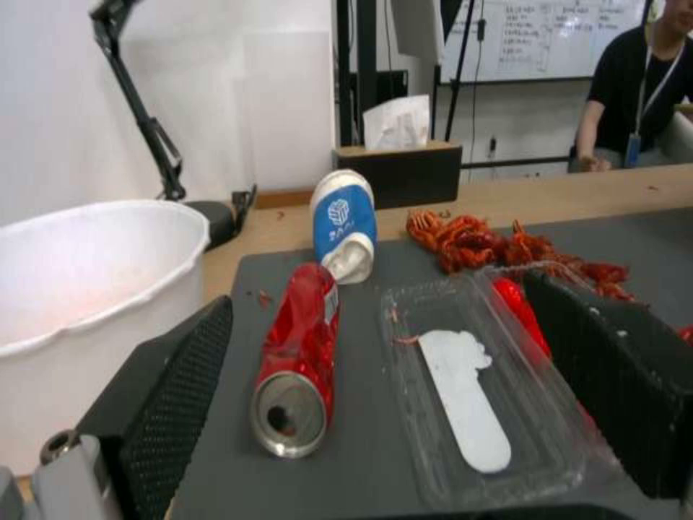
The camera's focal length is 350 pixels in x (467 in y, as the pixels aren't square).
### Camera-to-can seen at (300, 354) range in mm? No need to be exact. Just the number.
248

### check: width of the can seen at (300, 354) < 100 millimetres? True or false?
true

